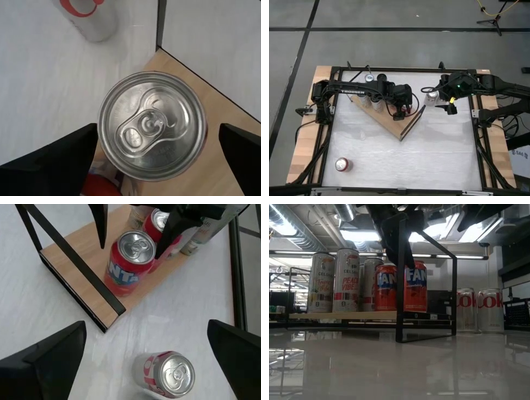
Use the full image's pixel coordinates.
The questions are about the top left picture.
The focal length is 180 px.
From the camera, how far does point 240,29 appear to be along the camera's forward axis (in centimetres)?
24.8

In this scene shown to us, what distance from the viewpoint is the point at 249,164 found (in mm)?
76

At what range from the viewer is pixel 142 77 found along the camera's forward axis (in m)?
0.092

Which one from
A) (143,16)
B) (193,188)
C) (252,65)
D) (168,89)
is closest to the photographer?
(168,89)

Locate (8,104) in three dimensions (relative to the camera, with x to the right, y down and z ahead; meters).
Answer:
(-0.188, 0.011, 0.281)

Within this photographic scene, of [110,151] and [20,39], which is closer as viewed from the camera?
[110,151]

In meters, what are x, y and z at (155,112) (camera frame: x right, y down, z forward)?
(0.012, 0.007, 0.087)

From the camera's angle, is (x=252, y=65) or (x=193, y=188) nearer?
(x=193, y=188)

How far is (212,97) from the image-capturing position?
196 millimetres

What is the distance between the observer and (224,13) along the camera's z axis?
10.06 inches

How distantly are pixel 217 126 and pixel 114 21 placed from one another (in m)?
0.196

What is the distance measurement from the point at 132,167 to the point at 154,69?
0.463 ft

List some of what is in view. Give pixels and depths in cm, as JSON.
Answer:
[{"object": "red Fanta can", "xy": [150, 125], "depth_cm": 8.6}, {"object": "board", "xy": [223, 111], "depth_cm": 19.1}]

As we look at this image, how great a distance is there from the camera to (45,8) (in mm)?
298

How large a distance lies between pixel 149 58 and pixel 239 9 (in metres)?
0.154

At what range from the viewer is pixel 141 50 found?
0.264 m

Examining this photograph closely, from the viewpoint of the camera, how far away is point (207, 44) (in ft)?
0.826

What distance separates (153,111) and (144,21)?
0.222 m
